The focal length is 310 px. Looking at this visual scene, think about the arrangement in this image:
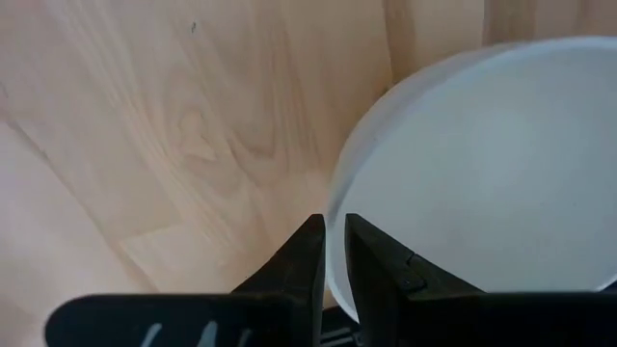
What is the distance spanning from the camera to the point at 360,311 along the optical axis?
3.52 inches

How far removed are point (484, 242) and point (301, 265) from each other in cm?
14.8

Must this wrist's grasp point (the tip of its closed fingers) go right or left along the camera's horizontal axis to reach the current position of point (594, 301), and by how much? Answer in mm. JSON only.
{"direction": "right", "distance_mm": 21}

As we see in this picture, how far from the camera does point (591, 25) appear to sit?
0.156m

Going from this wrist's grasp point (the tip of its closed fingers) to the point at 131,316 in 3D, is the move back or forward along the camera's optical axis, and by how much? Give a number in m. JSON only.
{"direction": "back", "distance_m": 0.075}

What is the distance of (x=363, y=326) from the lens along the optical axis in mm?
86

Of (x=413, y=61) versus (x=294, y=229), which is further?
(x=294, y=229)

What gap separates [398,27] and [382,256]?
0.391 feet

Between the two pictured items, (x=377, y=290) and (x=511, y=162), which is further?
(x=511, y=162)

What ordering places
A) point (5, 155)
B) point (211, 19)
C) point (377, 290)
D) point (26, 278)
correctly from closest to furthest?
point (377, 290) → point (211, 19) → point (5, 155) → point (26, 278)

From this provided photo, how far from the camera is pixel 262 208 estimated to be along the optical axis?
0.192 m

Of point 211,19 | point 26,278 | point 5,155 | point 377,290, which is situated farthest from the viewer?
point 26,278

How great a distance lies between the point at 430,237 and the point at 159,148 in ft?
0.511

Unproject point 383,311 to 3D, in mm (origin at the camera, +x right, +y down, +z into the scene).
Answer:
(16, 31, 70)

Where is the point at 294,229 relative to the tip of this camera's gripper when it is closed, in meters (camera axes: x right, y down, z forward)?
(-0.021, 0.016, 0.094)

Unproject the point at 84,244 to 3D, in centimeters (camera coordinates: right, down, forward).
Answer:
(-14.1, 4.2, 19.2)

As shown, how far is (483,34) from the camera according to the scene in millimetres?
153

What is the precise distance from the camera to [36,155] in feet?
0.527

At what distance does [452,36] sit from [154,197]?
182 millimetres

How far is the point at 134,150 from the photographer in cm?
16.5

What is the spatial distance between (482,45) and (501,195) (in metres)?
0.080

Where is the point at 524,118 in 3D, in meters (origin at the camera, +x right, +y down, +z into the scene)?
(0.105, -0.029, 0.152)

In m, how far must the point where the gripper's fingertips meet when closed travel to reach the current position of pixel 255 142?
0.081

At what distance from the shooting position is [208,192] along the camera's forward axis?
182 mm

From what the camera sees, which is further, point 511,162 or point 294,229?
point 294,229

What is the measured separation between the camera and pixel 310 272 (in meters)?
0.065

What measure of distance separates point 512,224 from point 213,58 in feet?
0.589
